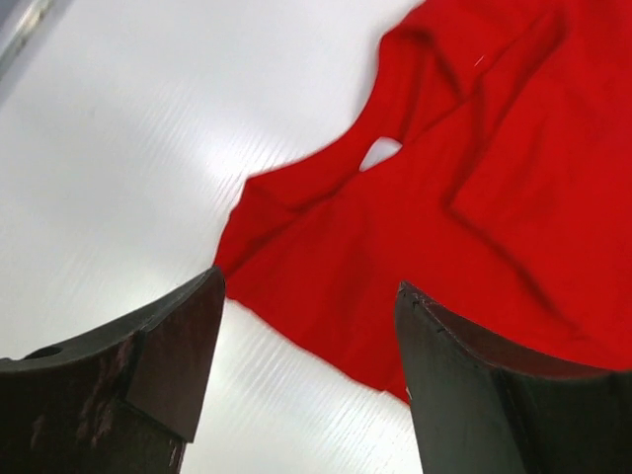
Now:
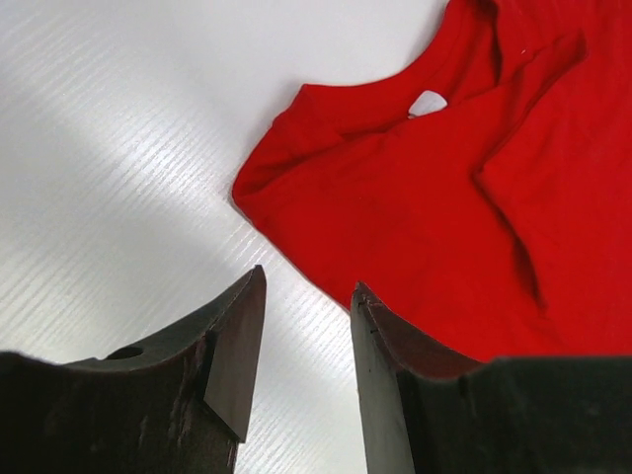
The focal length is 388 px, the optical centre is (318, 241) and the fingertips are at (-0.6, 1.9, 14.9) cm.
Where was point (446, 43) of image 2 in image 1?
[386, 82]
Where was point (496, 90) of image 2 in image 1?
[459, 109]
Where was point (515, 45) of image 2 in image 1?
[468, 59]
